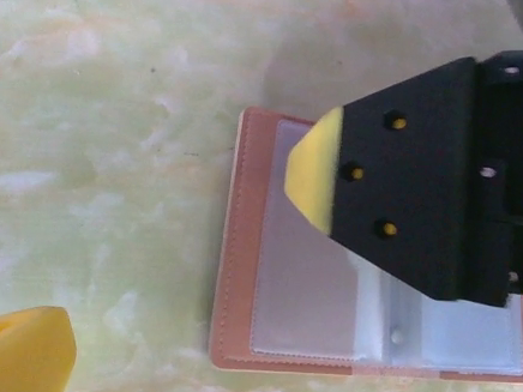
Input: In the left-right direction, how far is the card holder at <238, 264> from the fingers in m?
Output: Lining my fingers up with the card holder at <238, 264> takes a sideways move of 0.028 m left.
Input: how far forward must the claw go to be level with the card holder at <238, 264>
Report lengths in m.
Output: The approach depth from the fingertips to the card holder at <238, 264> is about 0.076 m.
